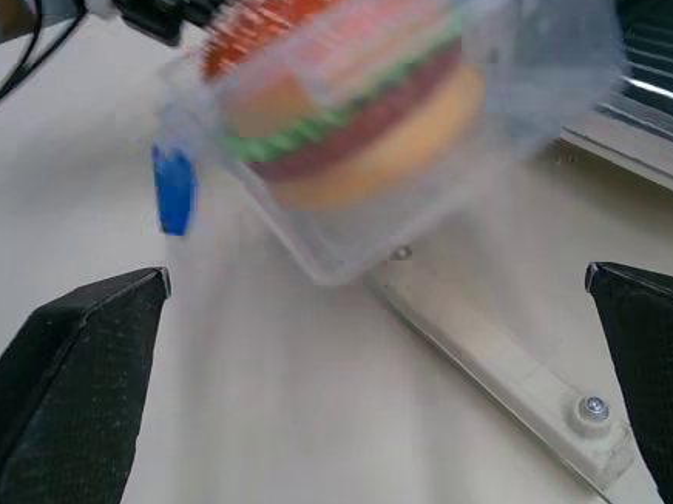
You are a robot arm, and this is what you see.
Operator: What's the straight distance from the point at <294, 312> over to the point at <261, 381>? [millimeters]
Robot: The direct distance between the point at <294, 312> and the point at <261, 381> works out to 37 mm.
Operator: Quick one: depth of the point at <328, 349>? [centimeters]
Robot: The z-distance from the camera to the point at <328, 349> is 26.1 cm.
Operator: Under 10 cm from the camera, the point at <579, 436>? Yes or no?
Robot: no
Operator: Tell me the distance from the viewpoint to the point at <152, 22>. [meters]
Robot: Looking through the camera, the point at <152, 22> is about 0.289 m away.
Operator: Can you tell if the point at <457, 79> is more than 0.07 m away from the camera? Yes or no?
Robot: yes
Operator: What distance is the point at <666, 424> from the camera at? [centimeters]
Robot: The point at <666, 424> appears at a camera distance of 7.8 cm.
